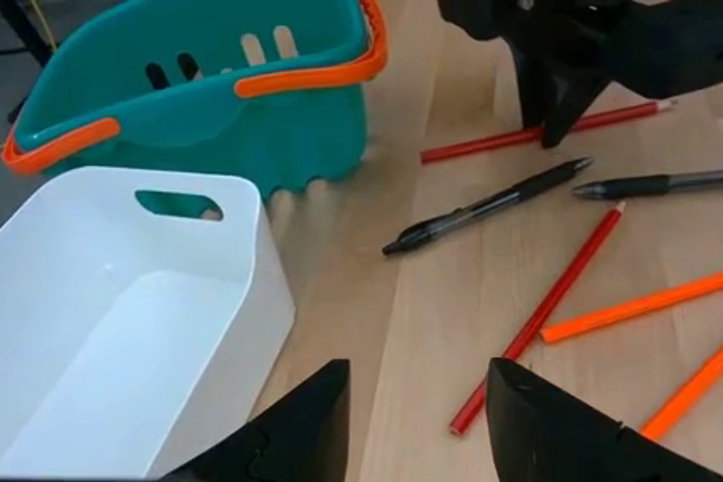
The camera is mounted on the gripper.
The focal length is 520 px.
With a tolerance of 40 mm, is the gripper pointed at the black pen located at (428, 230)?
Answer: Yes.
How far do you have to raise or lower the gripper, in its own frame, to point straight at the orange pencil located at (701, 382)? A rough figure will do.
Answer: Down 59 mm.
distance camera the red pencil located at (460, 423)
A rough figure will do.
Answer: 235 mm.
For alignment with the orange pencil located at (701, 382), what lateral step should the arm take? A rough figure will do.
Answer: Right 134 mm.
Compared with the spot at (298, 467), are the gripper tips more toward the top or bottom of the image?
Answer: Top.
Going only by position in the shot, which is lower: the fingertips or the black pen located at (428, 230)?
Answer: The fingertips.
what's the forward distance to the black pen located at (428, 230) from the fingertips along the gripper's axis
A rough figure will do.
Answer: 209 mm.
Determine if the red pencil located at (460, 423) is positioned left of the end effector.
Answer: No.
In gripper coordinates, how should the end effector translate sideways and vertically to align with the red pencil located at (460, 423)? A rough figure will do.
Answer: Right 28 mm, down 81 mm.
